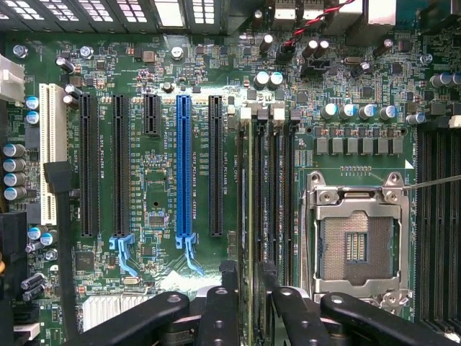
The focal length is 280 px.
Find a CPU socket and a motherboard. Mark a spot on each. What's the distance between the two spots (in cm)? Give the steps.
CPU socket: pixel (356, 245), depth: about 19.3 cm
Motherboard: pixel (213, 151), depth: about 18.6 cm
Gap in the image plane: about 11.6 cm
Depth gap = 19.3 - 18.6 = 0.7 cm
Distance = sqrt(gap in the image plane^2 + depth gap^2) = sqrt(11.6^2 + 0.7^2) = 11.6 cm
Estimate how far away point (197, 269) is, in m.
0.174
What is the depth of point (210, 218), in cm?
18.6
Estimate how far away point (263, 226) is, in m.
0.190
